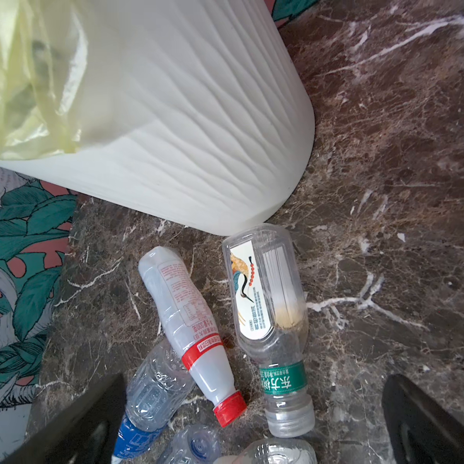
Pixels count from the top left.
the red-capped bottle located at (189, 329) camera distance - 27.4 centimeters
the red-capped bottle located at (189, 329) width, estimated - 5.1 centimeters
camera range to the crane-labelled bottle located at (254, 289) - 22.2 centimeters
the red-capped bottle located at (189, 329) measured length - 19.6 centimeters
